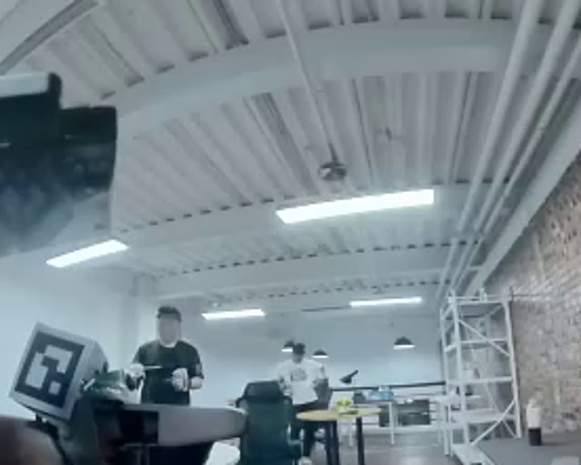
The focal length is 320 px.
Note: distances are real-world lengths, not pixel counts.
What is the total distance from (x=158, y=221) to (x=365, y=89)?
115.54 inches

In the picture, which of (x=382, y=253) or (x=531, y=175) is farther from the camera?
(x=382, y=253)

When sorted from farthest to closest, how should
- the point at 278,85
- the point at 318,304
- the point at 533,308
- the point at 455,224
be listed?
the point at 318,304 > the point at 455,224 > the point at 533,308 > the point at 278,85

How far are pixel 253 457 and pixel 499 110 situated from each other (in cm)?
309.0

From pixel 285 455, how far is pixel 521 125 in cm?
295.3

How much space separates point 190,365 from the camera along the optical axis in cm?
175.1

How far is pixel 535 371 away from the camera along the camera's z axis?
195.4cm

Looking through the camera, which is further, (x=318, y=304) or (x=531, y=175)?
(x=318, y=304)

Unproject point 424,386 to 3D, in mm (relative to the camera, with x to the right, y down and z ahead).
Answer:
(1968, 2323, 4136)

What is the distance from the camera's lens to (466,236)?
3087mm

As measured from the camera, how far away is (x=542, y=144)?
208.8 centimetres

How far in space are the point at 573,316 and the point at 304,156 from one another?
251.7 centimetres

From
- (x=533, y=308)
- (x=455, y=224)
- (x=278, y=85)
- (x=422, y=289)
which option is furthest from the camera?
(x=422, y=289)

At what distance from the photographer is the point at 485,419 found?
7.758 feet

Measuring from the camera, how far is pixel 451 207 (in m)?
2.866

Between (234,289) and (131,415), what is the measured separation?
17.016ft

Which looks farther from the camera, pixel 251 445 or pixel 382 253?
pixel 382 253

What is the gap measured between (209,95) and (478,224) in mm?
2493

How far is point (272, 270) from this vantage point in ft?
16.773

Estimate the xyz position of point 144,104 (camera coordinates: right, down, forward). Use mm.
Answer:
(-909, -797, 2030)

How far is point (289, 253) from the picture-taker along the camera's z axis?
490.9cm

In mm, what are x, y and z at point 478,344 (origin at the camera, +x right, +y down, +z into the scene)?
(1964, 1127, 2790)

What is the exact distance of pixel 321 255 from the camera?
488.3cm
